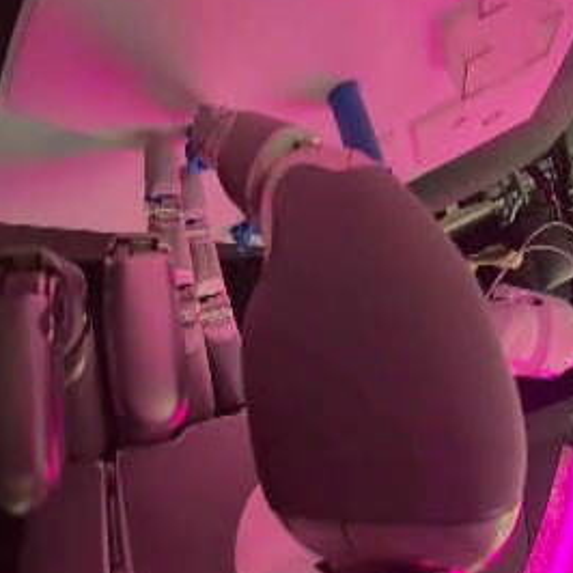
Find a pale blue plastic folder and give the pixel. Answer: I'd need a view that shows the pale blue plastic folder, and this one doesn't.
Give me the depth of the point at (138, 130). Answer: Its depth is about 4.6 in.
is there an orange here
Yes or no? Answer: No
Let me know the depth of the small blue peg at (356, 119). Answer: 4.8 in or so.
